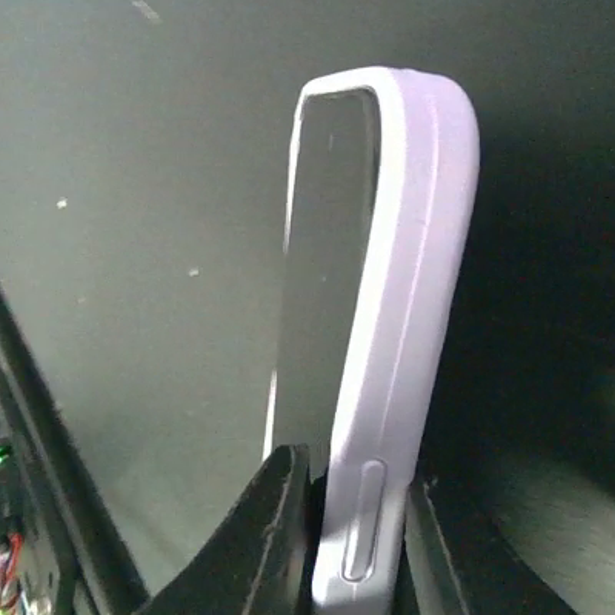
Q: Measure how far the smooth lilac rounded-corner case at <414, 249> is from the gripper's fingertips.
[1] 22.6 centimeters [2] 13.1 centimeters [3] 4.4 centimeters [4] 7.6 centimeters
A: [3] 4.4 centimeters
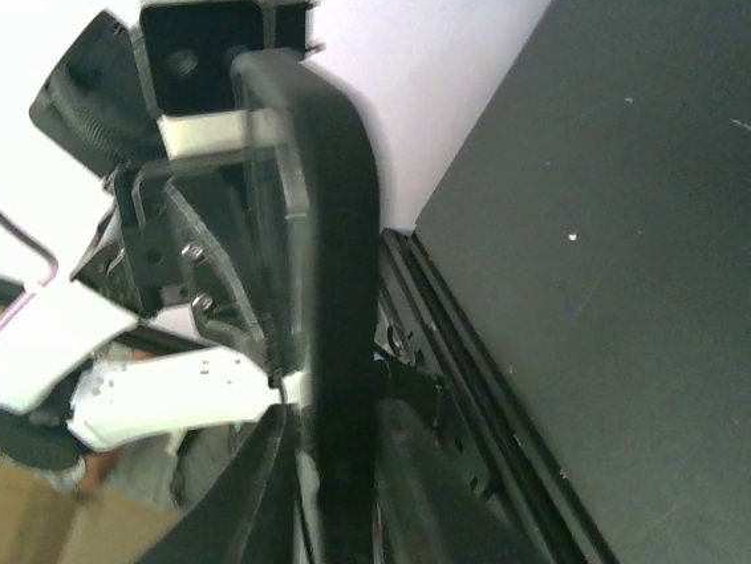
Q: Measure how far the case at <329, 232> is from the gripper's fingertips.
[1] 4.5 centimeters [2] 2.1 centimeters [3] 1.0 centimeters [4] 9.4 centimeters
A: [1] 4.5 centimeters
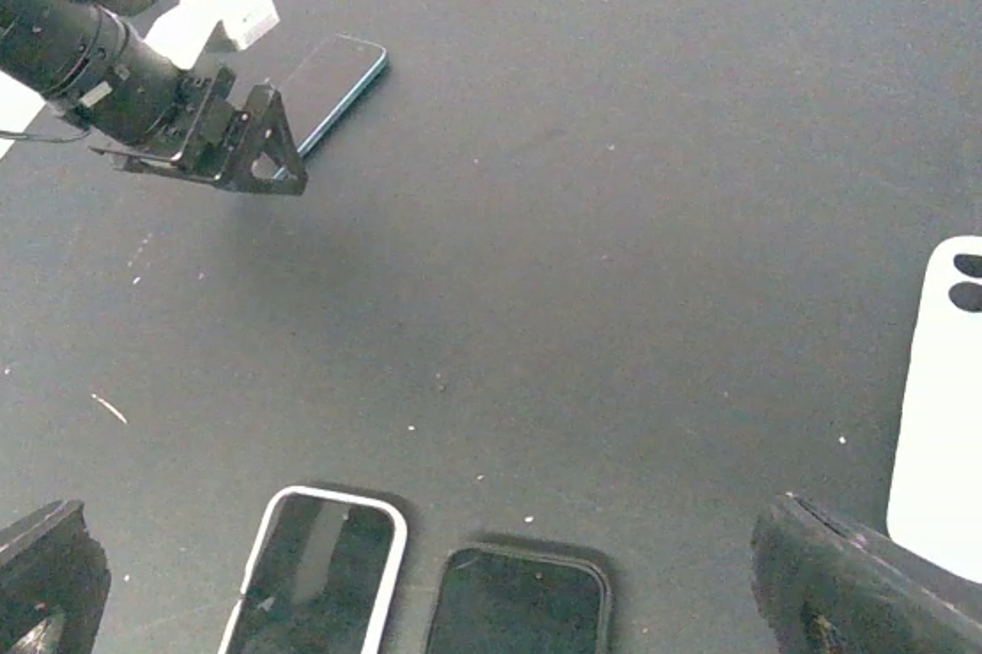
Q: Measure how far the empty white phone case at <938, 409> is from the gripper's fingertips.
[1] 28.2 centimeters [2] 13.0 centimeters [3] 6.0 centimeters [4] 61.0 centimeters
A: [1] 28.2 centimeters
